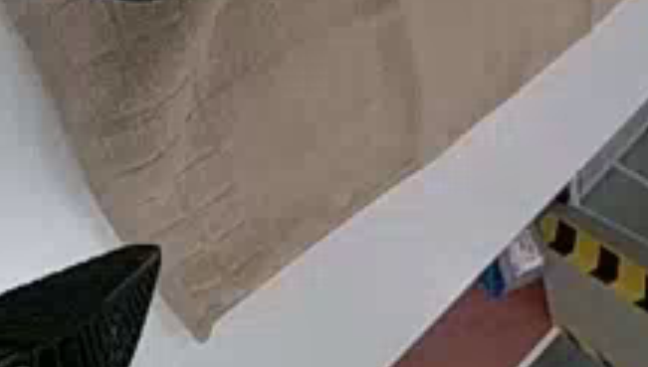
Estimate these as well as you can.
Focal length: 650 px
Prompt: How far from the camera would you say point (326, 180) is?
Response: 43.8 centimeters

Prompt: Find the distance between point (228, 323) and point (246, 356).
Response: 4.1 centimeters

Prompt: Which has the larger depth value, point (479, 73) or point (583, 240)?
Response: Point (583, 240)

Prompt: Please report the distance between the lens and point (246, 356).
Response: 48.2 centimeters

